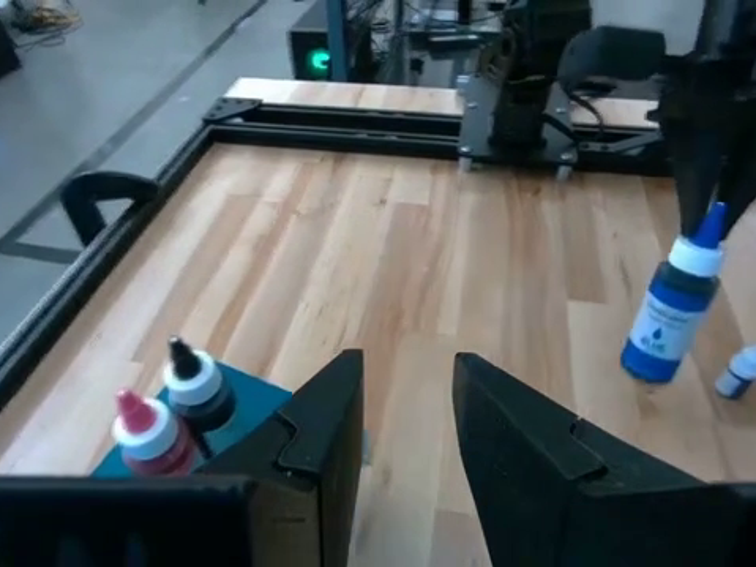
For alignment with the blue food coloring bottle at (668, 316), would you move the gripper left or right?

right

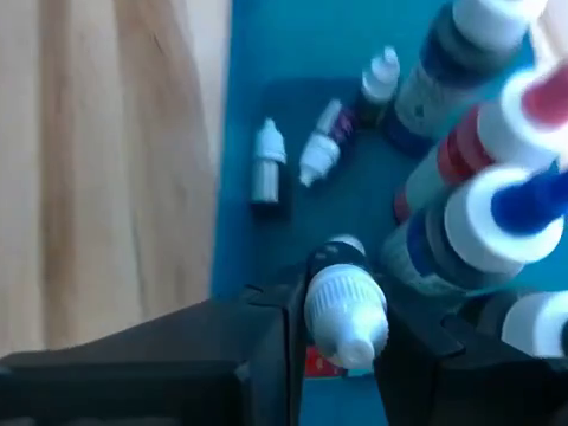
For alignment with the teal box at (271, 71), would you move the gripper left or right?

left

